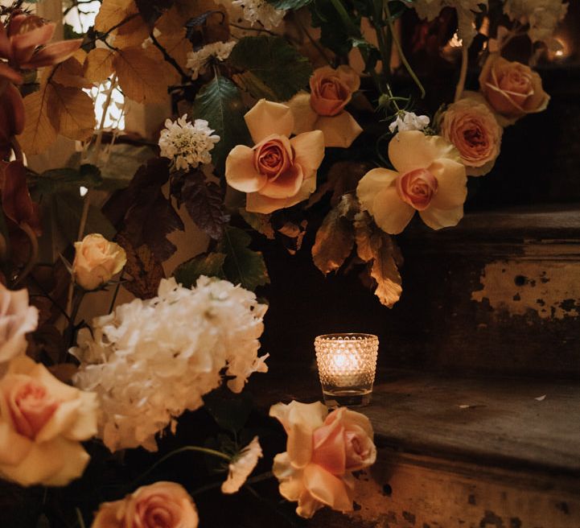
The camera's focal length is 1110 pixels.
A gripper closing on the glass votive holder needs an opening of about 7.2 cm.
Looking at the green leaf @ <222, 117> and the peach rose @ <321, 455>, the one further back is the green leaf.
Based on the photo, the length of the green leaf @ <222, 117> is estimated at 9.9 cm.
